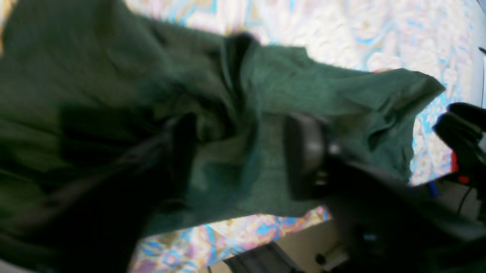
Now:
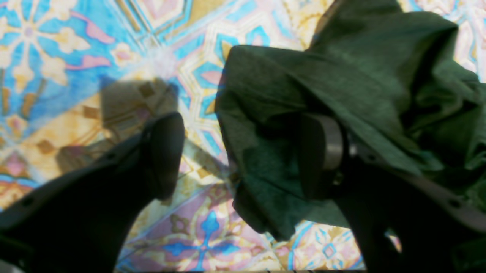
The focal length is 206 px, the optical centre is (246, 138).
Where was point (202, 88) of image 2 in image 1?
out of view
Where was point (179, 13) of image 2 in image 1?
out of view
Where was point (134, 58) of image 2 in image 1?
out of view
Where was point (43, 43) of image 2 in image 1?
out of view
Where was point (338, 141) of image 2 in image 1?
moved
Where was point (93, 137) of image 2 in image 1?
out of view
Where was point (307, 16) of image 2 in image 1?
out of view
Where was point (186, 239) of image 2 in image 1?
out of view
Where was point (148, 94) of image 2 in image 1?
out of view
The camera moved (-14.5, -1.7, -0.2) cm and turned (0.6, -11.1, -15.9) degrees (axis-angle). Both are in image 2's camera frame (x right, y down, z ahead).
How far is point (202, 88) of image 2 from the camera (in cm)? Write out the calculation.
Match in image 1: out of view, so can't triangulate
Estimated depth ≈ 13.5 cm
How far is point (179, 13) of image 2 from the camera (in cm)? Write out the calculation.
Match in image 1: out of view, so can't triangulate
Estimated depth ≈ 12.1 cm
